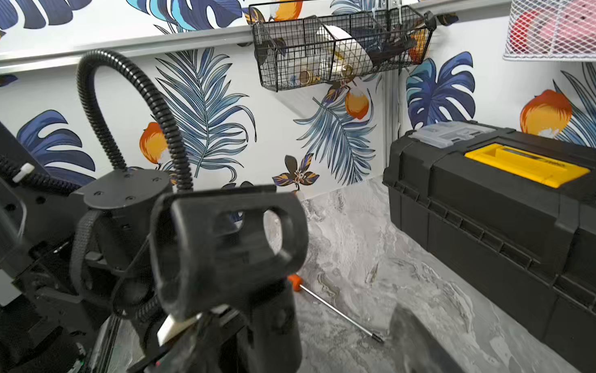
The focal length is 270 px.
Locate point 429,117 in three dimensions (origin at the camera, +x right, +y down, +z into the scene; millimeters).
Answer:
(344, -169, 690)

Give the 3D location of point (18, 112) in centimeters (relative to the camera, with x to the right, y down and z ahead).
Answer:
(-51.8, -12.9, 51.9)

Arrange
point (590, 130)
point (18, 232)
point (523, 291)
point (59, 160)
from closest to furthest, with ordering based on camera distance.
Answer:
point (18, 232) → point (523, 291) → point (590, 130) → point (59, 160)

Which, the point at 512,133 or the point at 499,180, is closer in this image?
the point at 499,180

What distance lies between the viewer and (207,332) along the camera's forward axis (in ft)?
0.285

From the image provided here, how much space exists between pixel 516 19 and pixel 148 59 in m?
0.630

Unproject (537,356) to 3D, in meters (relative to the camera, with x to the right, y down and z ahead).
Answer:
(0.292, 0.191, 0.332)

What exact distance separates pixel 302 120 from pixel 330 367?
529 mm

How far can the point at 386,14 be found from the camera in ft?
2.164

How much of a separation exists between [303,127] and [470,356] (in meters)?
0.561

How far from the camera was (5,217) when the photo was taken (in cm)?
21.7

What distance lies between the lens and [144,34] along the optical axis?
0.535m

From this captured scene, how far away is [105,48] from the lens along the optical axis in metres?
0.506

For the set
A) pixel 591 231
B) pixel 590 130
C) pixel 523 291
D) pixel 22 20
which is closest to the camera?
pixel 591 231

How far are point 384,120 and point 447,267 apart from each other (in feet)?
1.546

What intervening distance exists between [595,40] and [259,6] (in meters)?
0.558

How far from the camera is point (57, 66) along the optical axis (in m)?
0.490

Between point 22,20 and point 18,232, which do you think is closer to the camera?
point 18,232

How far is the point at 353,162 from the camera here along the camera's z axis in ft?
2.721

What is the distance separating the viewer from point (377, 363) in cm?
35.4

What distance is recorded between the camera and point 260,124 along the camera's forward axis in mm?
690

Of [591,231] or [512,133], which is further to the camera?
[512,133]

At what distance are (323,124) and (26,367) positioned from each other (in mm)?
668
